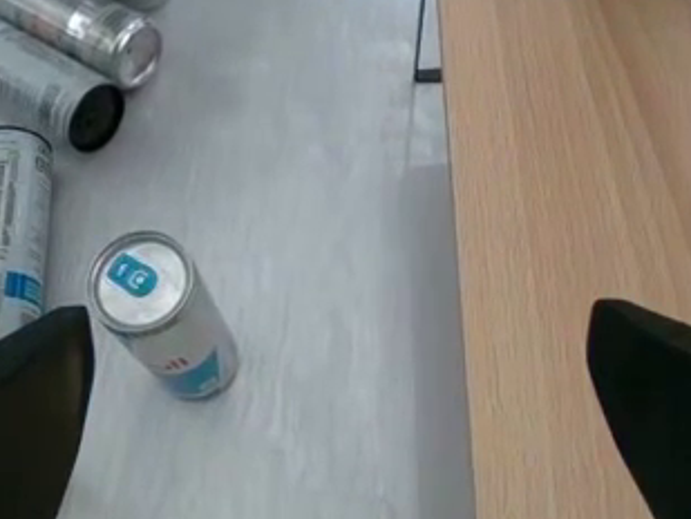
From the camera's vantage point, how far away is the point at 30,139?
46.7 centimetres

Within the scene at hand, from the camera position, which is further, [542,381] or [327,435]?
[327,435]

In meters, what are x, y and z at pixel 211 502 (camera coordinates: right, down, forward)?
(-0.079, 0.140, 0.421)

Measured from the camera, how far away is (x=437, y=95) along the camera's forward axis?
0.536 meters

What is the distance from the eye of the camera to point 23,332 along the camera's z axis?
0.293 ft

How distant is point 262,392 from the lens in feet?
1.467

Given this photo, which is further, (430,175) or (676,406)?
(430,175)

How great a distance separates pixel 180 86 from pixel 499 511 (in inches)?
15.48

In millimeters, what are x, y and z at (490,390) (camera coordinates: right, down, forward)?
(57, 52, 298)

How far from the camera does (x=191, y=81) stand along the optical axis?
1.788 ft

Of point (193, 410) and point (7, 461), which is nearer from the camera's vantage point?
point (7, 461)

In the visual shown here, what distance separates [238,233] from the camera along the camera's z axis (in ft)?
1.611

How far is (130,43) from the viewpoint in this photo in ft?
1.670

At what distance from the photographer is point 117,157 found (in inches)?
20.40

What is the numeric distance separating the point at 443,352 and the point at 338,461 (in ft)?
0.303

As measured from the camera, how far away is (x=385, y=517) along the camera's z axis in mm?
418

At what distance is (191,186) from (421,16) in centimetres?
22.6

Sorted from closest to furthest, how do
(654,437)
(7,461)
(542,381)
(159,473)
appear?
(7,461)
(654,437)
(542,381)
(159,473)

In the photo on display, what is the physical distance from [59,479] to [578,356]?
9.73 inches

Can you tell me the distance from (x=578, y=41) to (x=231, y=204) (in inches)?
9.69

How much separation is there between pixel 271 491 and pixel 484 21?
284mm

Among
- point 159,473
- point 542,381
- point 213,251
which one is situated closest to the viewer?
point 542,381

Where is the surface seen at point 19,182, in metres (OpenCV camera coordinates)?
(-0.213, -0.050, 0.451)
